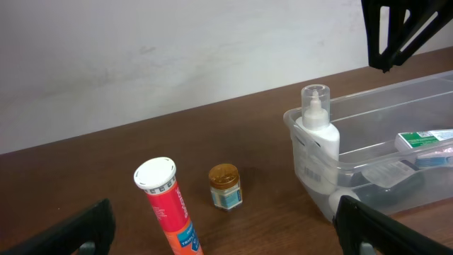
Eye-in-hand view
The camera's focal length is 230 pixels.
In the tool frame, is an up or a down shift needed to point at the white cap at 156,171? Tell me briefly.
It's down in the gripper's frame.

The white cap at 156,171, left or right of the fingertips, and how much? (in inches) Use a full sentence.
The left-right offset of the white cap at 156,171 with respect to the end effector is 2.2 in left.

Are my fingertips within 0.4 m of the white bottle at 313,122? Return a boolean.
True

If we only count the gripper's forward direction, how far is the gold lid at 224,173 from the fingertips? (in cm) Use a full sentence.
Moving straight along its axis, the tool tip reaches the level of the gold lid at 224,173 after 16.9 cm.

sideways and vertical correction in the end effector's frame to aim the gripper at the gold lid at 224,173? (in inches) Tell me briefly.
It's 0.1 in left and 4.4 in down.

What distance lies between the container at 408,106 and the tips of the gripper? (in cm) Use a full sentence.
Distance from the claw tips to the container at 408,106 is estimated at 38.5 cm.

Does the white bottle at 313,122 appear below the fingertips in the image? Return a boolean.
False.

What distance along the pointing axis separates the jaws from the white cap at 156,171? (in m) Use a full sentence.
Along where the gripper points, the separation between its tips and the white cap at 156,171 is 0.077 m.

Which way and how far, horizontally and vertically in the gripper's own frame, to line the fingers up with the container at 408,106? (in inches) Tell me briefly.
Move 11.0 in right and 2.1 in down.

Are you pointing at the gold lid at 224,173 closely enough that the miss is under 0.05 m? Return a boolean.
False

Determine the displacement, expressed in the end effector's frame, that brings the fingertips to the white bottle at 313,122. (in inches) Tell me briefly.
Shift 3.9 in right, 1.5 in down and 6.6 in forward.

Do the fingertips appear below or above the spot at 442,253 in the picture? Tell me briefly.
The fingertips appear above the spot at 442,253 in the picture.

